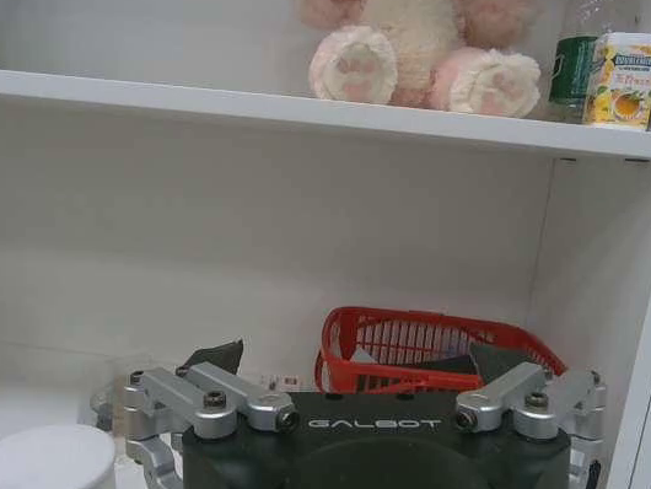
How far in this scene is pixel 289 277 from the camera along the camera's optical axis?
62.9cm

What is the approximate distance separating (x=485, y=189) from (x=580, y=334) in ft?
0.674

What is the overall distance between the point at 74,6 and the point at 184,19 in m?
0.140

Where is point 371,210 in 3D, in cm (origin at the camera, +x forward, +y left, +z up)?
(60.5, -5.8, 4.3)

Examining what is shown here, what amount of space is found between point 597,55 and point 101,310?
2.115ft

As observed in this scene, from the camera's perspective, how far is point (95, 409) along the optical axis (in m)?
0.515

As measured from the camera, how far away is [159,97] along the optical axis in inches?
14.28

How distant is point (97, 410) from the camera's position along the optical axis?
1.681ft

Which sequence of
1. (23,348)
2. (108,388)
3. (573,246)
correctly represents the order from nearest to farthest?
(573,246) → (108,388) → (23,348)

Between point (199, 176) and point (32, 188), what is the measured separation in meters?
0.228

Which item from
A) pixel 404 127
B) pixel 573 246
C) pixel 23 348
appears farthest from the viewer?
pixel 23 348

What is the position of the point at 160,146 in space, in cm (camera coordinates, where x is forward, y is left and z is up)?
(61.2, 20.9, 12.4)

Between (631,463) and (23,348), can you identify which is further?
(23,348)

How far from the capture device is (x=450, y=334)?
615 millimetres

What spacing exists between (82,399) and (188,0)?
0.483m

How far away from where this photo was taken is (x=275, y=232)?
0.620 meters

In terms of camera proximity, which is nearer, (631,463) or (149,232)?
(631,463)

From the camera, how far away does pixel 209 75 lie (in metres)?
0.591

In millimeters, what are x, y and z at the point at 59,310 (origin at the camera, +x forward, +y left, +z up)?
(664, 365, -90)

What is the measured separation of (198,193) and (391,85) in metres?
0.324

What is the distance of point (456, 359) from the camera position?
59.6 cm

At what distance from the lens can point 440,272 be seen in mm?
612

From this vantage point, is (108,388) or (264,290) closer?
(108,388)
